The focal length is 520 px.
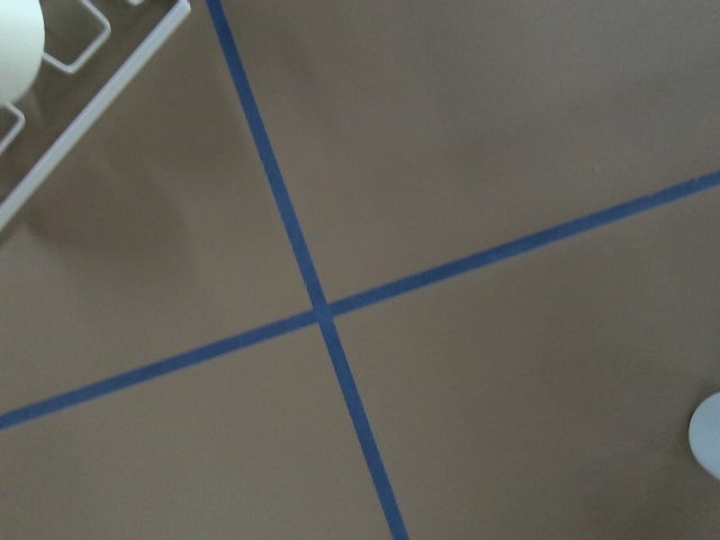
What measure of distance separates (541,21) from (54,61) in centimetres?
33.4

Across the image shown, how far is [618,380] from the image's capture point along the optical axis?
13.50 inches

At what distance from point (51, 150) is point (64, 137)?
0.040ft

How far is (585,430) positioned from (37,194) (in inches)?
15.73

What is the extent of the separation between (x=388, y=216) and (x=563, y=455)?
7.62 inches

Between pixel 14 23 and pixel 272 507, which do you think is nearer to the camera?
pixel 14 23

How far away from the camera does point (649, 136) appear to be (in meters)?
0.353

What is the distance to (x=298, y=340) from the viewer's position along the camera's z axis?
348 millimetres

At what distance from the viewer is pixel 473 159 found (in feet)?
1.161

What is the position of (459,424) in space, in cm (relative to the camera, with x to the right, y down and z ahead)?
(6.5, 9.9, 34.3)

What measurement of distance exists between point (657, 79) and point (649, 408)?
222 mm

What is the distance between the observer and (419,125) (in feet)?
1.168

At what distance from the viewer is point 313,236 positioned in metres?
0.352

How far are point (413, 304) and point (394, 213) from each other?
0.063m

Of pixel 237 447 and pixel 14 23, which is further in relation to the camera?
pixel 237 447

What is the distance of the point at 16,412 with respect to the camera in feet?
1.139

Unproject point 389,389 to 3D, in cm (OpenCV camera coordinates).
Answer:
(1.9, 7.7, 34.5)

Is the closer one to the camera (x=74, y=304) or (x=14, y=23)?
(x=14, y=23)

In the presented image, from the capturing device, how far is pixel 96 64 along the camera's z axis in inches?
14.12

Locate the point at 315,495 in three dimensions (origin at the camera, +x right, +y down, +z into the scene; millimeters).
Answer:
(-29, 145, 341)

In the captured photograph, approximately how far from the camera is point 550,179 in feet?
1.156
